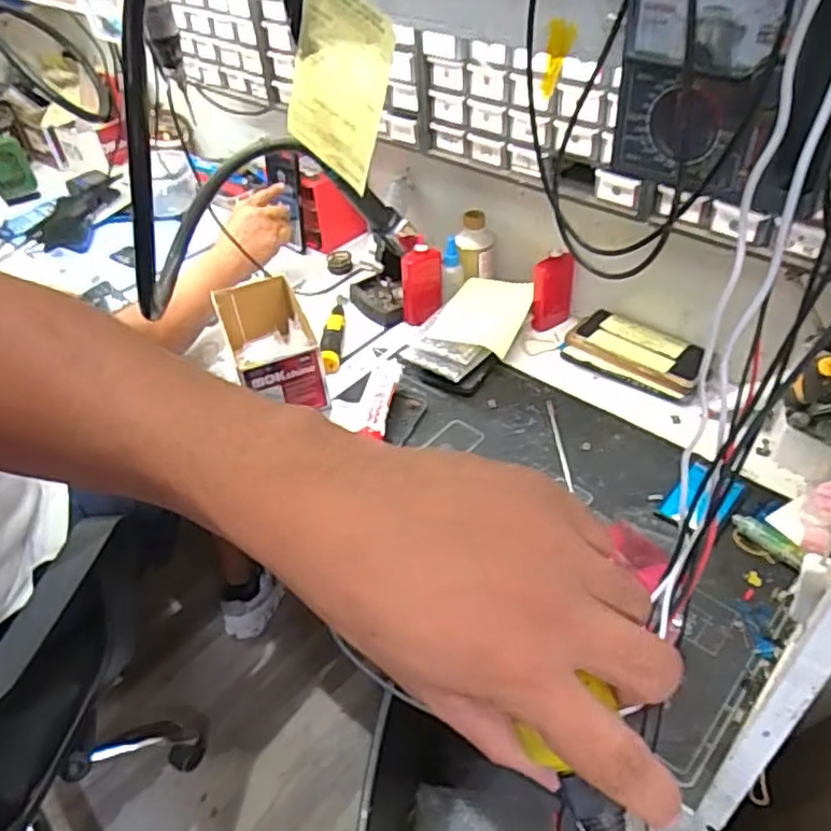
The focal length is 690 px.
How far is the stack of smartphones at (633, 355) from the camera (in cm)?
84.1
